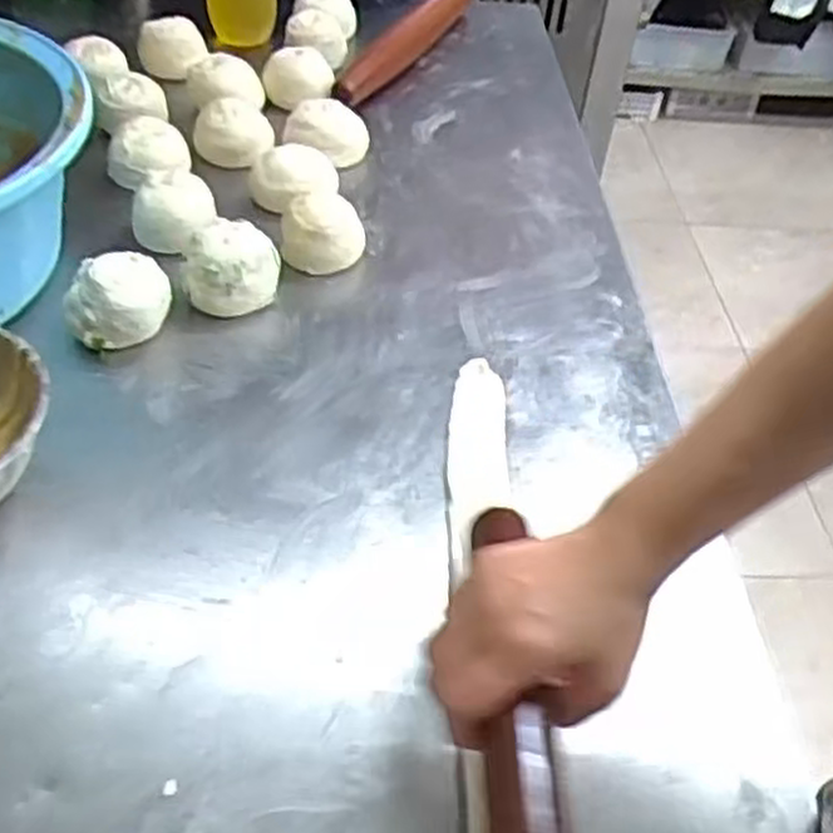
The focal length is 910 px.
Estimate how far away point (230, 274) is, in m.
0.71
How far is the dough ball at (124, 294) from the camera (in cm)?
70.6
